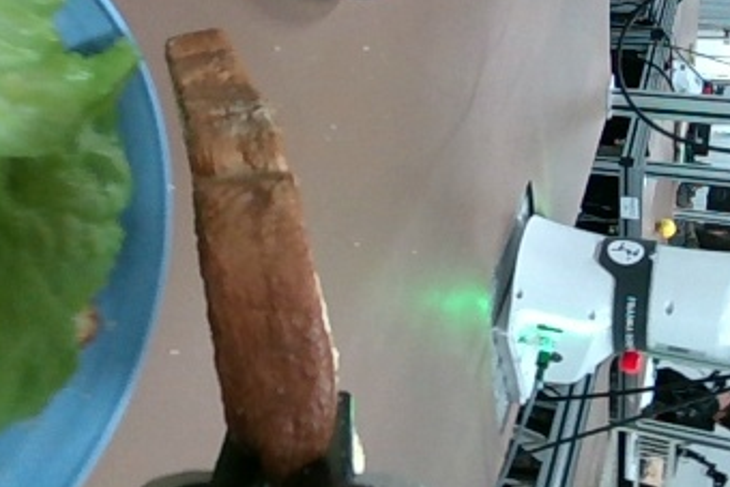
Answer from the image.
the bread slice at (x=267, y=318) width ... 1.7 centimeters
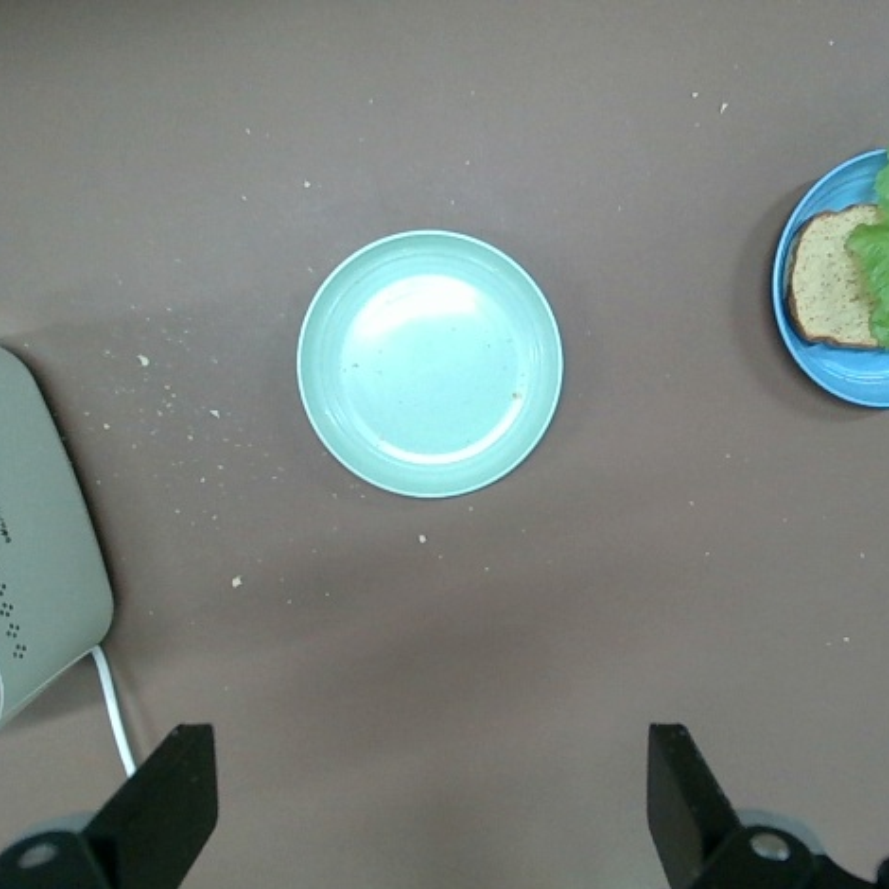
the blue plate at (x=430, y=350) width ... 19.8 centimeters
